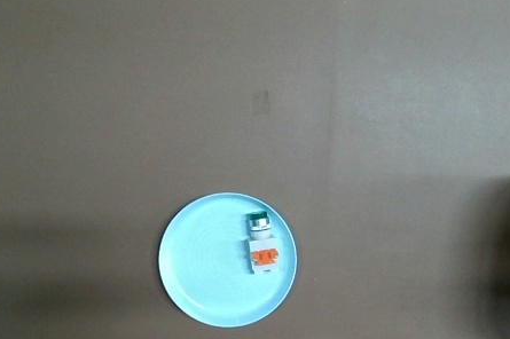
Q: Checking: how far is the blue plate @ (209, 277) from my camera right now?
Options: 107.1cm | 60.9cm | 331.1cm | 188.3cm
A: 60.9cm
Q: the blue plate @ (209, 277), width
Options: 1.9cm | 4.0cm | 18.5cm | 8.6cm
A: 18.5cm
